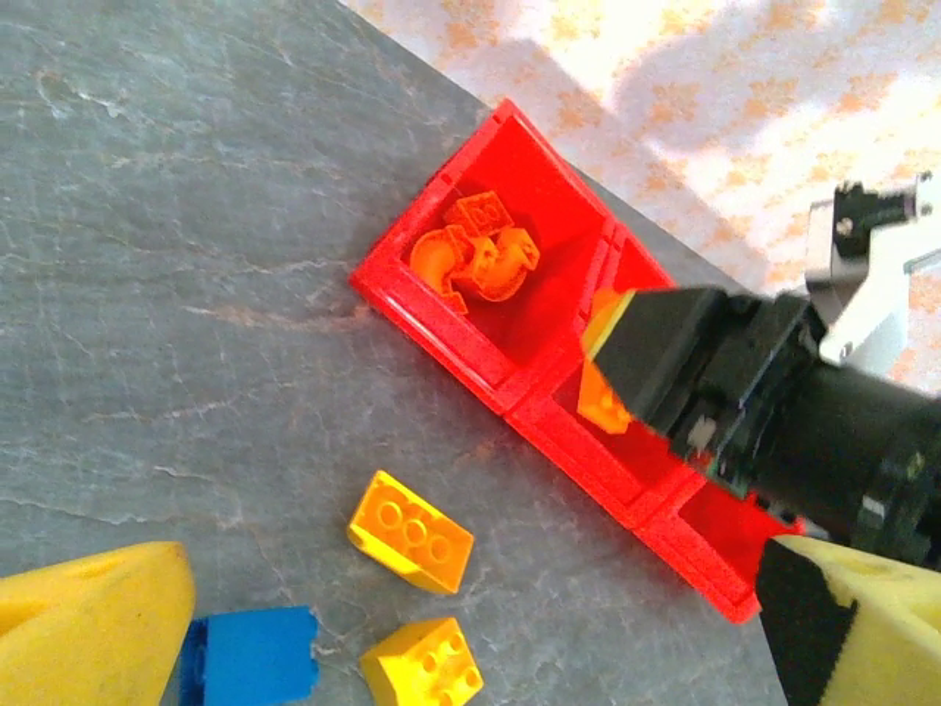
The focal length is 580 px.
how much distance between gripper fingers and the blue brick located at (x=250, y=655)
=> 0.154 m.
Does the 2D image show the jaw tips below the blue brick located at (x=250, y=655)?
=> No.
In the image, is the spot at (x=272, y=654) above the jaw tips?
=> No.
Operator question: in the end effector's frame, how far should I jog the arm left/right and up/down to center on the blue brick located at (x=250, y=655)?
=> Left by 0.078 m and down by 0.115 m.
